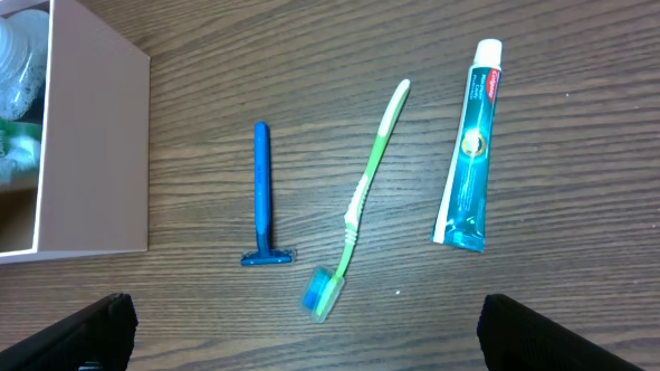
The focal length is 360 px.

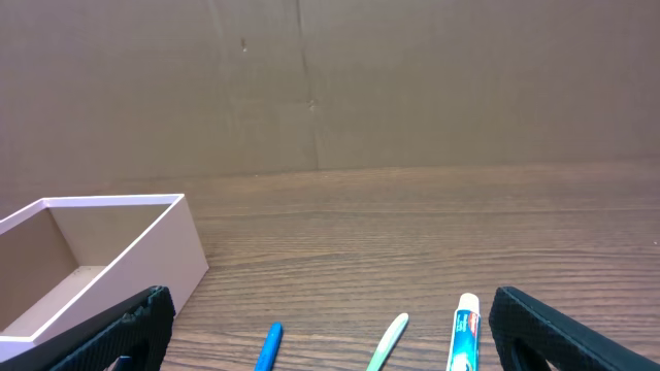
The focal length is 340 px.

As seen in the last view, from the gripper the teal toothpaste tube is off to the right.
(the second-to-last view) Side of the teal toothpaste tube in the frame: right.
